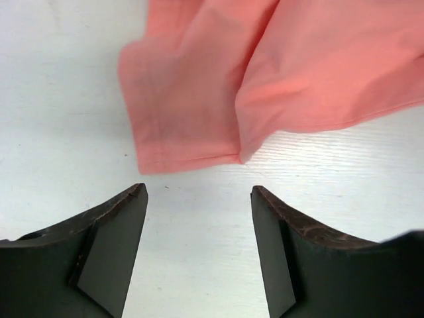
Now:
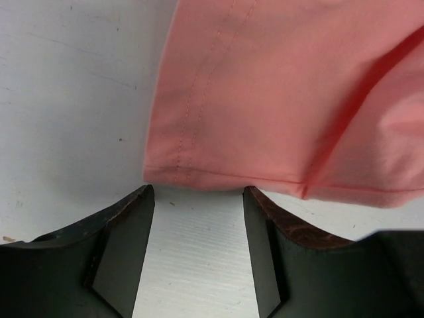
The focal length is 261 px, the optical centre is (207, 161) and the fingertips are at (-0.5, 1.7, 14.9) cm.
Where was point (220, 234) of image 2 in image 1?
[206, 202]
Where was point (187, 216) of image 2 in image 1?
[179, 194]
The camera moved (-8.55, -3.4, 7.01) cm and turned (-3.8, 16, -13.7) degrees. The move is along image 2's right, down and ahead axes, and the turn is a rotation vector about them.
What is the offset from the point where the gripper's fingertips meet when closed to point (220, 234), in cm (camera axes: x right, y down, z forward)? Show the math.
Match in image 1: (206, 202)
Lens distortion: small
Corrected for the turn = (206, 202) rotated by (3.8, -16, 13.7) degrees = (124, 176)
Shift in x = 124 − 220 = -96 px
Pixels from centre = 124 − 207 = -83 px
Depth = (focal length × move right − pixels from centre × move ahead) / shift = (261 × (-8.55) − (-83) × 7.01) / (-96) = (-2231.55 − (-581.83)) / (-96) = -1649.72 / (-96) = 17.2 cm
Right of the camera = (x − centre x) × depth / focal length = (220 − 207) × 17.2 / 261 = 0.9 cm
Down from the camera = (y − centre y) × depth / focal length = (234 − 161) × 17.2 / 261 = 4.8 cm
Offset = (right, down, depth) − fingertips = (0.9, 4.8, 17.2) − (-0.5, 1.7, 14.9) = (1.4, 3.1, 2.3) cm
If I closed now, would that point be between the fingertips? no
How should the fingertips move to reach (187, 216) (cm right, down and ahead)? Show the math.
Match in image 1: (179, 194)
Lens distortion: small
Corrected for the turn = (179, 194) rotated by (3.8, -16, 13.7) degrees = (96, 161)
Shift in x = 96 − 187 = -91 px
Pixels from centre = 96 − 207 = -111 px
Depth = (focal length × move right − pixels from centre × move ahead) / shift = (261 × (-8.55) − (-111) × 7.01) / (-91) = (-2231.55 − (-778.11)) / (-91) = -1453.44 / (-91) = 16.0 cm
Right of the camera = (x − centre x) × depth / focal length = (187 − 207) × 16.0 / 261 = -1.2 cm
Down from the camera = (y − centre y) × depth / focal length = (216 − 161) × 16.0 / 261 = 3.4 cm
Offset = (right, down, depth) − fingertips = (-1.2, 3.4, 16.0) − (-0.5, 1.7, 14.9) = (-0.7, 1.7, 1.1) cm
If I closed now, would that point be between the fingertips? maybe
